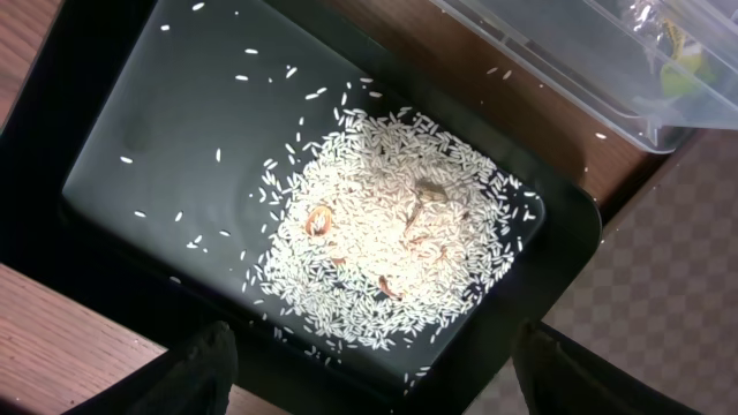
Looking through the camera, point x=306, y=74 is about 20.3 centimeters away.
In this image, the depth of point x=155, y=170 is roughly 21.2 centimeters.
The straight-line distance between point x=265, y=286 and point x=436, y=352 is 11.8 centimeters.
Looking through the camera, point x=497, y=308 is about 22.9 centimeters away.
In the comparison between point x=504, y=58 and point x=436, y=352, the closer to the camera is point x=504, y=58.
